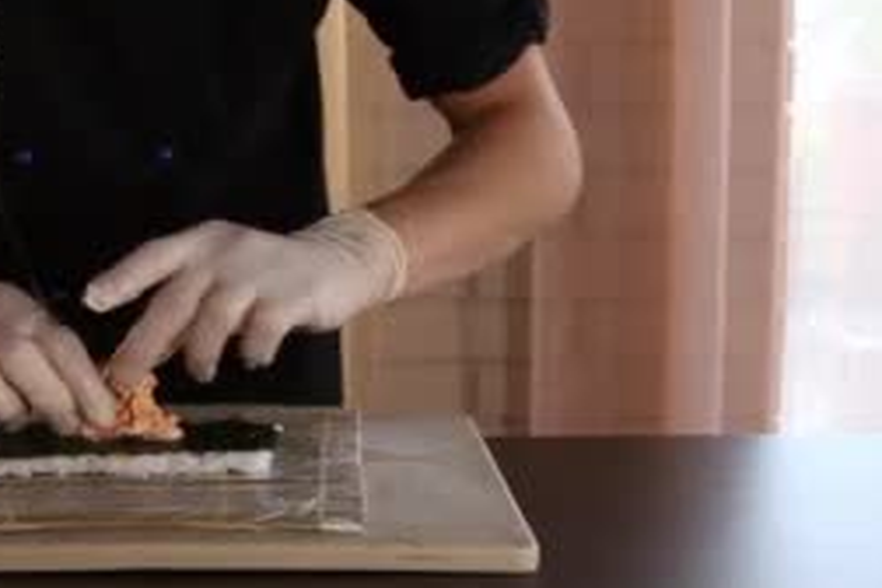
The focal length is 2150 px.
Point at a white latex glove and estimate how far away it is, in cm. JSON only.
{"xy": [246, 288], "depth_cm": 112.3}
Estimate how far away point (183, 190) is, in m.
1.356
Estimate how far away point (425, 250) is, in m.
1.275
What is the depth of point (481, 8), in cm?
132.5
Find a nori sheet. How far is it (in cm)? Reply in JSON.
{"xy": [117, 446], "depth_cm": 105.0}
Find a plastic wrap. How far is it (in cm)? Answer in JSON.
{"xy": [89, 505], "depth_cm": 97.1}
